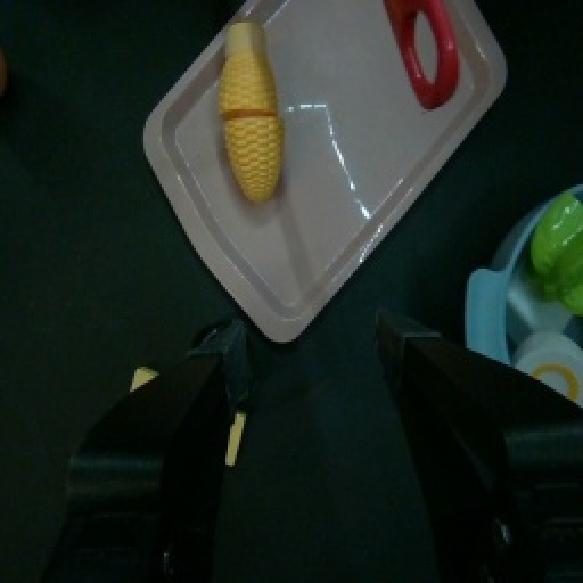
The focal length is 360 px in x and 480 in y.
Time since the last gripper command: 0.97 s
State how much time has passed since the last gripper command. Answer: It has been 0.97 s since the last gripper command.
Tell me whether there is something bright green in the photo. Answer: Yes, there is.
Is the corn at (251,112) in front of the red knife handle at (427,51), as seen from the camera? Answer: Yes
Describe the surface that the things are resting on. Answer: They are resting on a dark, nearly black surface.
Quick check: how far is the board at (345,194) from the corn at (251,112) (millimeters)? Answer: My estimate is 67 mm.
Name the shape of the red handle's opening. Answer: An elongated oval.
